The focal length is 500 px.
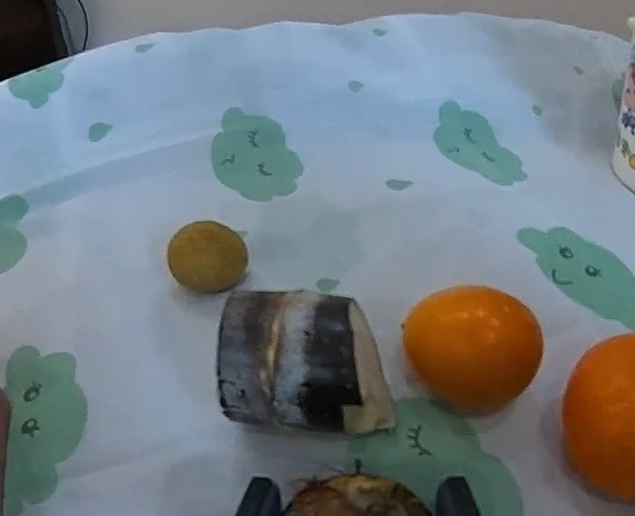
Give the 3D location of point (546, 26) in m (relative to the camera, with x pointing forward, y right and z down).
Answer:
(0.311, 0.159, -0.179)

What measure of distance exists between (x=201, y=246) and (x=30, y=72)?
7.65 inches

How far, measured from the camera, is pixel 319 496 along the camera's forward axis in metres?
0.097

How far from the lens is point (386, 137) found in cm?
26.9

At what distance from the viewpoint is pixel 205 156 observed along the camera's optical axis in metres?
0.252

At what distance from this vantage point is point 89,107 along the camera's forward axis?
250mm

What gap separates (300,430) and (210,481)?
0.096 feet

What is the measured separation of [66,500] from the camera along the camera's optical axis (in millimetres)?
118

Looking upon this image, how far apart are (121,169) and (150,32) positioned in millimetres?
1356

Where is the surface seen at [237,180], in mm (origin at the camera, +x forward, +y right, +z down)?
(244, -39, -39)

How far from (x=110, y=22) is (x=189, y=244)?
5.102ft

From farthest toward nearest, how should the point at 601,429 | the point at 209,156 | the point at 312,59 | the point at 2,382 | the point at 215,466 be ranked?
the point at 312,59 → the point at 209,156 → the point at 2,382 → the point at 215,466 → the point at 601,429

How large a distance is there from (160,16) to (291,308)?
4.877ft

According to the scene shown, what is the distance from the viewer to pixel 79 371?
0.156 m

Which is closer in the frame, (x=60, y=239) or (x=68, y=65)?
(x=60, y=239)

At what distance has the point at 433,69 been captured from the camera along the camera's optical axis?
0.280 meters

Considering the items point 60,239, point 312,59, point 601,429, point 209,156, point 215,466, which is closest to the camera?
point 601,429

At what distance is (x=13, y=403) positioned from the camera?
5.74 inches

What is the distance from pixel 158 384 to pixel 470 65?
254 mm

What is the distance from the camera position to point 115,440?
13.4 centimetres

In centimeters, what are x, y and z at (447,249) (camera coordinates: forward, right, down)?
(19.8, 5.2, -0.5)

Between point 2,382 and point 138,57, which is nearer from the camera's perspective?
point 2,382

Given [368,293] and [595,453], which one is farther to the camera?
[368,293]
